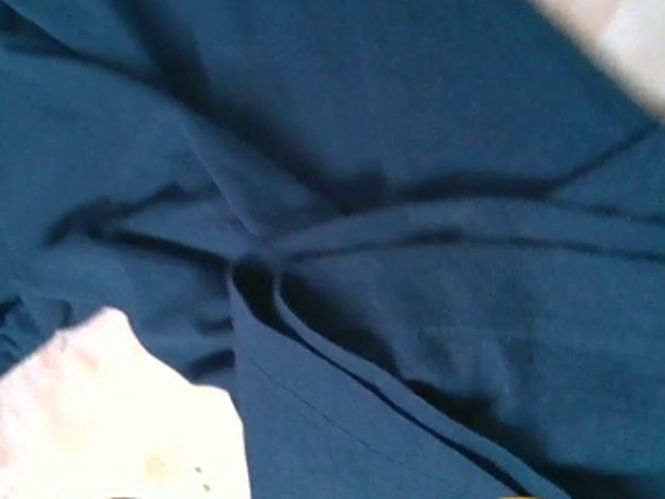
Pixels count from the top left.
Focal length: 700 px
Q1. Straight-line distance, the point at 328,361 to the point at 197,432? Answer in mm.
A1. 126 mm

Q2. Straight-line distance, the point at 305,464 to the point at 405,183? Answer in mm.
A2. 97 mm

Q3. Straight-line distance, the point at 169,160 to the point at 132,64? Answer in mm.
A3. 40 mm

